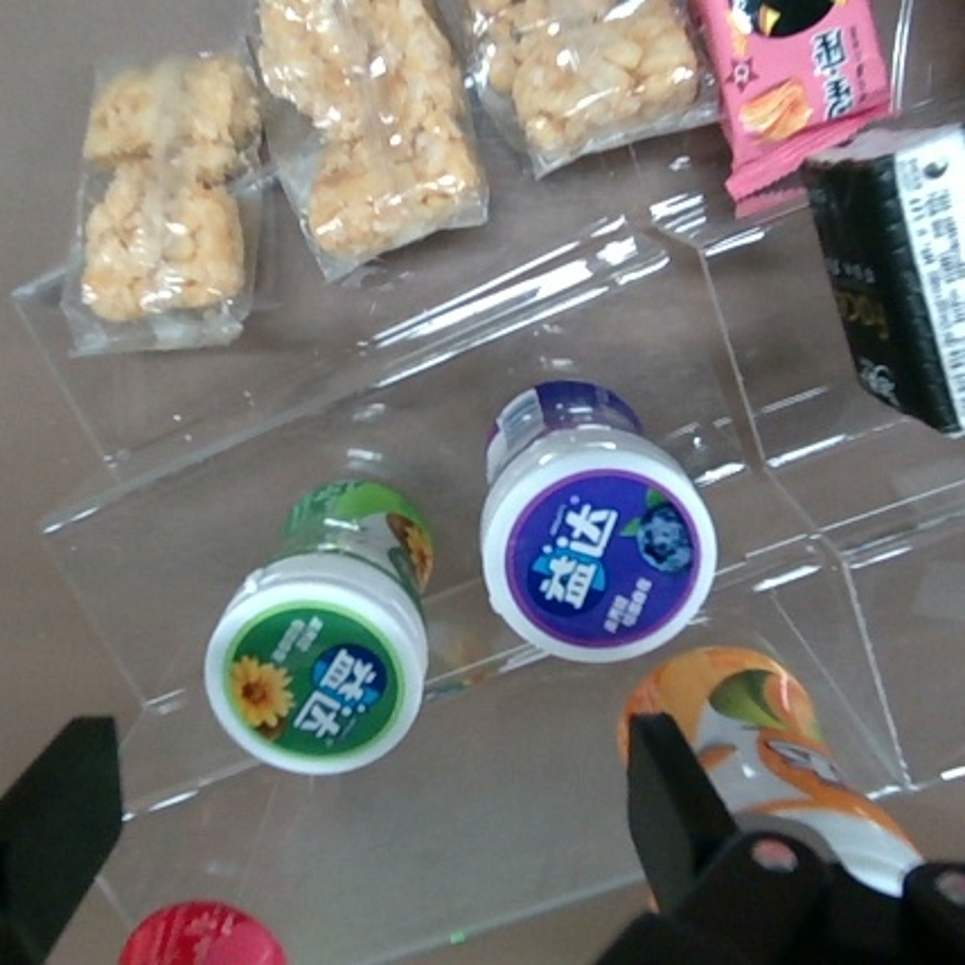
> If the photo were rotated 180 degrees, would the blue-lidded bottle seen at (594, 530) be to the right or left of the green gum?
left
> Listing the green gum and the blue-lidded bottle seen at (594, 530) by position from left to right, someone accidentally reversed the order. Which ended up last, the blue-lidded bottle seen at (594, 530) or the green gum?
the green gum
